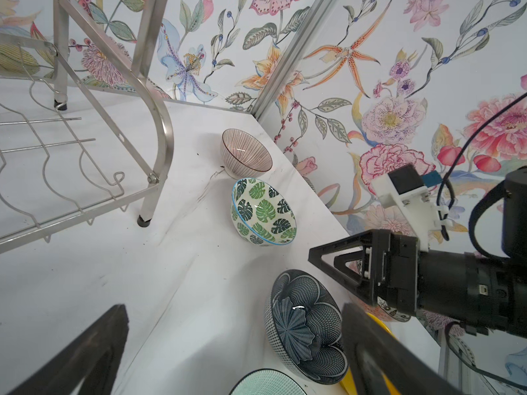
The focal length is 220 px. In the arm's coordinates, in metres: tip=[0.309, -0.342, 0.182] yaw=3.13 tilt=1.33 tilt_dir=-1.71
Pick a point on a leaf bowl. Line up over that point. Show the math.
Leaf bowl: pixel (263, 211)
Spot straight below the gripper: (140, 391)
Offset right in the picture: about 0.144 m
Offset up in the picture: about 0.246 m
Picture right, in the arm's axes = (cos(yaw), sin(yaw)) = (cos(3.13), sin(3.13)) = (-1.000, 0.012)
Picture up, in the arm's axes = (-sin(yaw), cos(yaw)) = (-0.012, -1.000)
Move = offset right * picture right + offset up * picture up = 0.144 * (-1.000, 0.012) + 0.246 * (-0.012, -1.000) = (-0.147, -0.244) m
New position = tip + move = (0.309, -0.342) + (-0.147, -0.244) = (0.162, -0.586) m
Length of the move = sqrt((-0.147)^2 + (-0.244)^2) = 0.285 m
Already lined up (within 0.02 m)? 0.285 >= 0.02, so no
